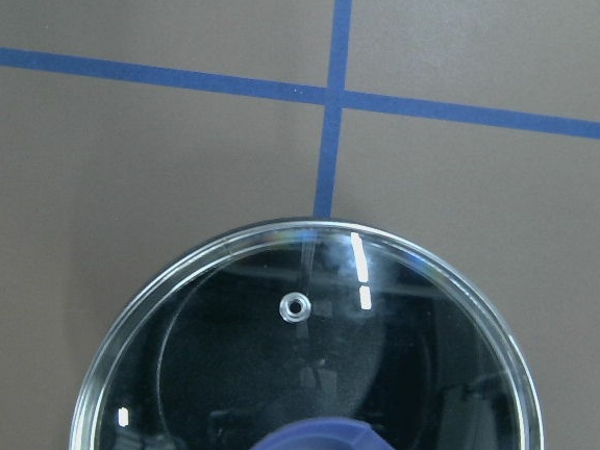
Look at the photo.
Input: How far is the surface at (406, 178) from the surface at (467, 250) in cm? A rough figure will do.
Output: ~5cm
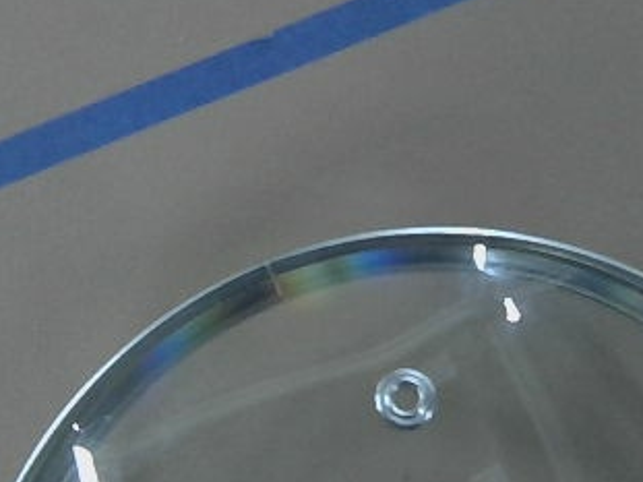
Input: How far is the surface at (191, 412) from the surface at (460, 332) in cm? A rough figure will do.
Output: ~6cm
